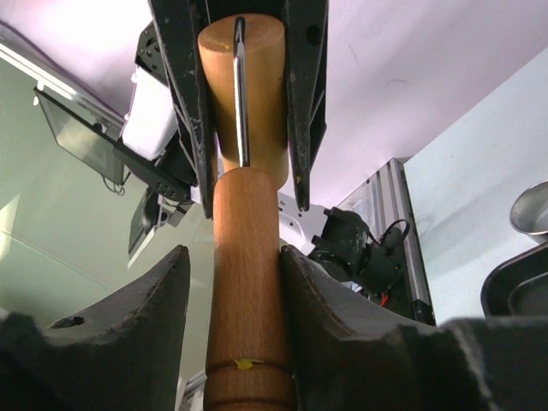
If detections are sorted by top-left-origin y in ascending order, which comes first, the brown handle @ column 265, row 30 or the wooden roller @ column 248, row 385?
The brown handle.
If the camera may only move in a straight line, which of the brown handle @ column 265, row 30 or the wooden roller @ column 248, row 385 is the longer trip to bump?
The brown handle.
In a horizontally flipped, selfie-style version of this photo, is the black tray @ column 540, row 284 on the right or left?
Left.
